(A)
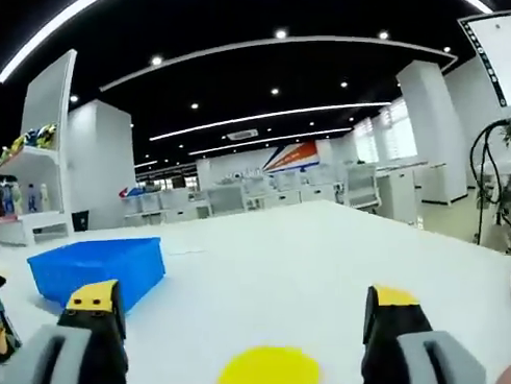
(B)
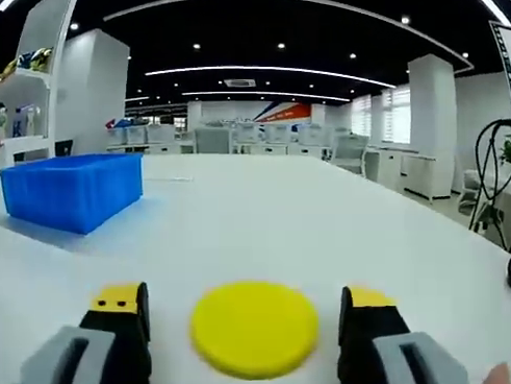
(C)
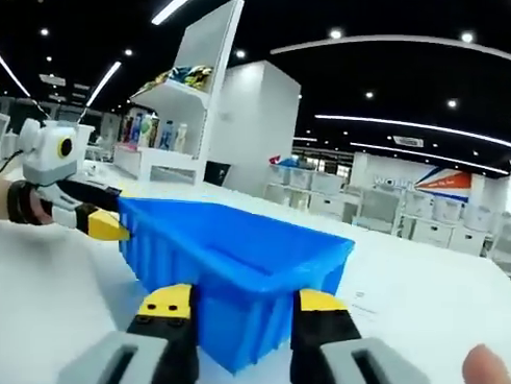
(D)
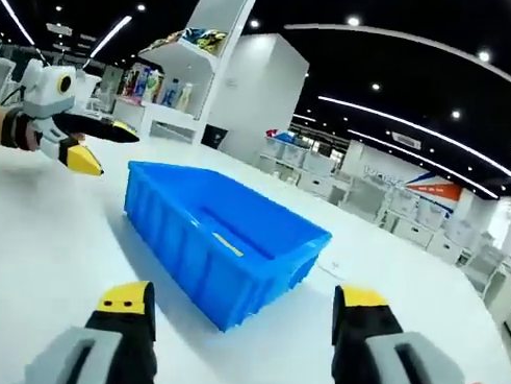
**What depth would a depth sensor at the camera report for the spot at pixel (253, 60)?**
~2.76 m

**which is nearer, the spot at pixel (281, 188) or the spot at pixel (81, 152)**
The spot at pixel (81, 152)

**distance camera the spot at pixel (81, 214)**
~0.22 m

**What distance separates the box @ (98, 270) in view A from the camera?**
~0.20 m

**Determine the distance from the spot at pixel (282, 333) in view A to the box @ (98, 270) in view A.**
~0.22 m

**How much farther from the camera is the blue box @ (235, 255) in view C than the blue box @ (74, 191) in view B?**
0.12 m

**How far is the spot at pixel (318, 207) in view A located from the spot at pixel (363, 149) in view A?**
~5.33 m

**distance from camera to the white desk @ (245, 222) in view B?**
~0.26 m

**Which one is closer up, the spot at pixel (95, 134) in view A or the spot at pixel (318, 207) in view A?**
The spot at pixel (318, 207) in view A

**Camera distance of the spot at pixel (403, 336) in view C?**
~0.18 m

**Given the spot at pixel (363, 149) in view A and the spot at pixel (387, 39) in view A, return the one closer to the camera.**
The spot at pixel (387, 39) in view A

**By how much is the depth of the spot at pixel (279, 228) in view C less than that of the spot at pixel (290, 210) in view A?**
0.71 m

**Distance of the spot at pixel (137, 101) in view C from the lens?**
~1.34 m

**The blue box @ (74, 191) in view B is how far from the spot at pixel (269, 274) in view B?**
~0.21 m

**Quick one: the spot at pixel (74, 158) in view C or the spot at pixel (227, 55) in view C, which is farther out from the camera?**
The spot at pixel (227, 55) in view C

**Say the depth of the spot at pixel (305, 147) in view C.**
~5.63 m

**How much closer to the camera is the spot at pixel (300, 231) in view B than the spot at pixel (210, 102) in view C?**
0.94 m

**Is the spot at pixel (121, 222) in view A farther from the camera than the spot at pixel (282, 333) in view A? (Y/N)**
Y

